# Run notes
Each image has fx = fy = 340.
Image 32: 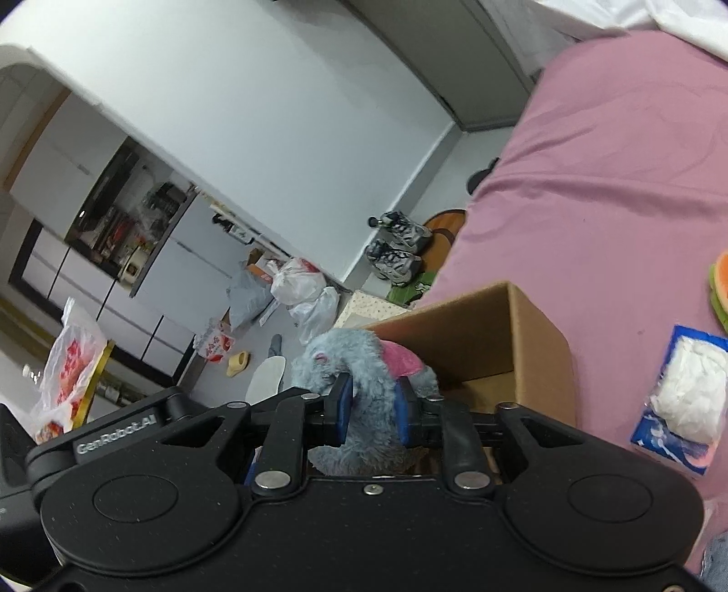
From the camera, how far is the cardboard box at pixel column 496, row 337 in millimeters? 179 mm
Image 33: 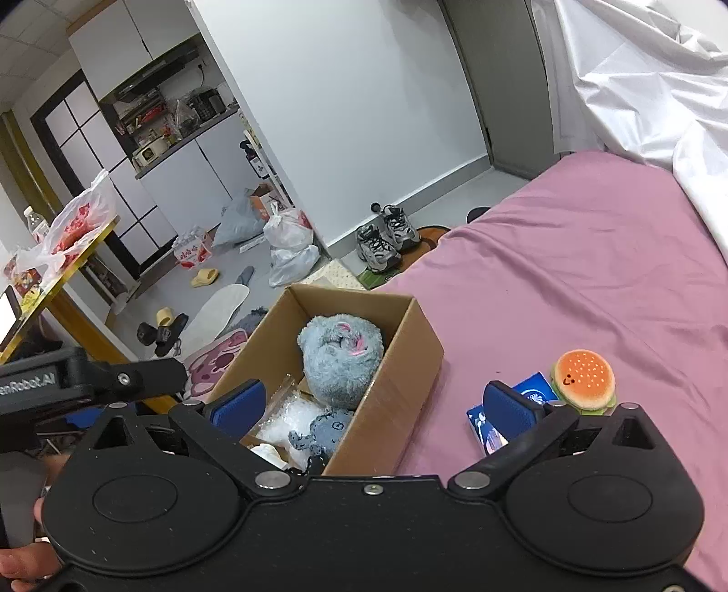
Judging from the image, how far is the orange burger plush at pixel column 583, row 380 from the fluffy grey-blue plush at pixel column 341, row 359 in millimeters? 190 mm
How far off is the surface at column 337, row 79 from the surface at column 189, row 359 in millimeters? 1129 mm
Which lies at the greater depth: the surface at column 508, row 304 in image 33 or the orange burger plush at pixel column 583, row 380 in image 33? the surface at column 508, row 304 in image 33
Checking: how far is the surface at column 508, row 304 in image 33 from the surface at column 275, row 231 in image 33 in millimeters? 1084 mm
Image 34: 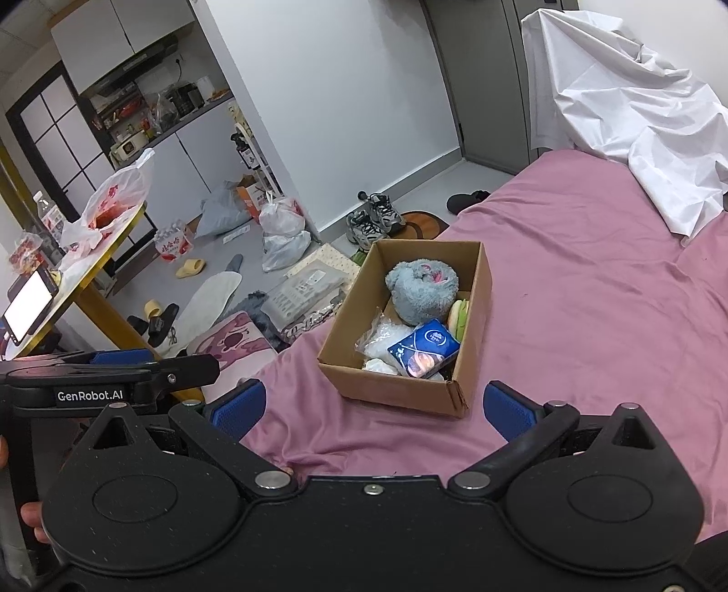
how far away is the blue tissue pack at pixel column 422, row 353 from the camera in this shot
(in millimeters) 354 mm
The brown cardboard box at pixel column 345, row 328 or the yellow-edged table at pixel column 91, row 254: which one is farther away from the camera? the yellow-edged table
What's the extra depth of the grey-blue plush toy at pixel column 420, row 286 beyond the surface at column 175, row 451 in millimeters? 322 mm
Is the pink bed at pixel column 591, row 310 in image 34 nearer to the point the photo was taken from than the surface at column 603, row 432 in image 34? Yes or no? no
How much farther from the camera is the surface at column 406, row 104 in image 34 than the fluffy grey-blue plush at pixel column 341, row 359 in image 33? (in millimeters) 1045 mm
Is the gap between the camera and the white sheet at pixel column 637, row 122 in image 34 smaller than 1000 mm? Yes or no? yes
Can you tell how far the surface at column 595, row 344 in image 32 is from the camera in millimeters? 177 mm
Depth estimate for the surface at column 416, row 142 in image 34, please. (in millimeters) 1452 mm
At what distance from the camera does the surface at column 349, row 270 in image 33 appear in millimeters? 1256 mm
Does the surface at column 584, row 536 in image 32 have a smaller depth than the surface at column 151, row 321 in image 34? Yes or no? yes
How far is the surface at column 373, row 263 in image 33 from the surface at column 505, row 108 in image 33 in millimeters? 835 mm
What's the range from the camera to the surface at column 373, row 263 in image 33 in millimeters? 1157 mm
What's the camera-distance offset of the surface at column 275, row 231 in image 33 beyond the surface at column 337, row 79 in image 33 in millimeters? 228 mm
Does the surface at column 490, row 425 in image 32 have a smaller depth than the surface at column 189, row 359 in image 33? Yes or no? yes
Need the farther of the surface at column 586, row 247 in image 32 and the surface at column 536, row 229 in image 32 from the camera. the surface at column 536, row 229 in image 32
